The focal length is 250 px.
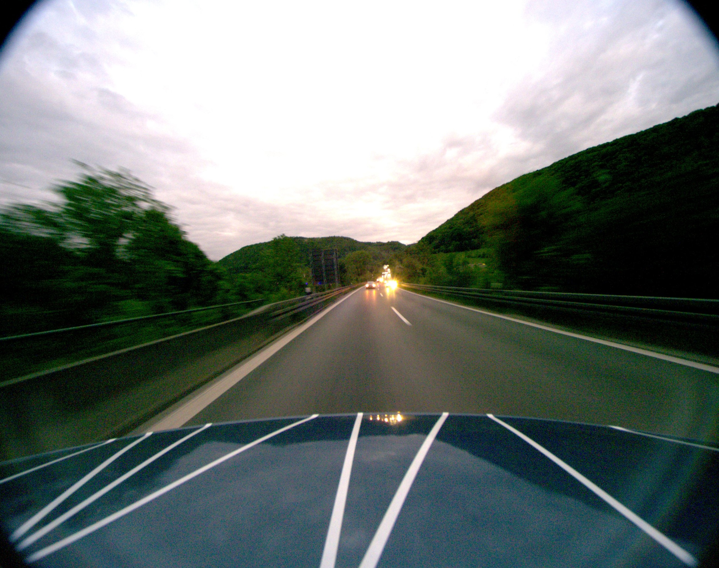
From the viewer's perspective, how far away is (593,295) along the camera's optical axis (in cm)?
945

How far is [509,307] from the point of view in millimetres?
10632

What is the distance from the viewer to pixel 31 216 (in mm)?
18773

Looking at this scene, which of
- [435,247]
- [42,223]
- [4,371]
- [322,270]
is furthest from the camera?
[435,247]

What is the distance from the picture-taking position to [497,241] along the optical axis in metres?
16.0

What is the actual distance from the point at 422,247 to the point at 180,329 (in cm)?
6852

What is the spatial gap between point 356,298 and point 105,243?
2021 centimetres

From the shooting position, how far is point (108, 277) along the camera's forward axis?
17875 millimetres

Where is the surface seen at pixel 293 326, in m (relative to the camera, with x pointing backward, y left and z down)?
(-9.82, 2.60, 1.54)

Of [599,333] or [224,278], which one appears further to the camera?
[224,278]

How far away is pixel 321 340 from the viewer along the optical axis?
749 cm

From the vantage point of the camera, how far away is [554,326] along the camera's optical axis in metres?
8.45

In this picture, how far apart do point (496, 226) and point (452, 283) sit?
44.4 feet

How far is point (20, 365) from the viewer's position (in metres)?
8.24

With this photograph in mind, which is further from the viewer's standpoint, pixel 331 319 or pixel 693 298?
pixel 331 319

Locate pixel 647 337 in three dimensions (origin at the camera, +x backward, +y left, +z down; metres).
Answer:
(-5.81, -6.58, 1.17)

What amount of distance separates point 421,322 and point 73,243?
26744mm

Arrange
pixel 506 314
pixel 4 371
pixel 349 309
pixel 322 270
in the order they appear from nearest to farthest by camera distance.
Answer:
pixel 4 371, pixel 506 314, pixel 349 309, pixel 322 270

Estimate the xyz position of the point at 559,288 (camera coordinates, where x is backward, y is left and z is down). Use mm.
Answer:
(-10557, -8298, 70)

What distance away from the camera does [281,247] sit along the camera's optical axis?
37.6 meters

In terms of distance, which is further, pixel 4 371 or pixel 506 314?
pixel 506 314

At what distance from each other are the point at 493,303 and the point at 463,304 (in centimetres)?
423

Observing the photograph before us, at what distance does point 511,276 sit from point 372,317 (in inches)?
326
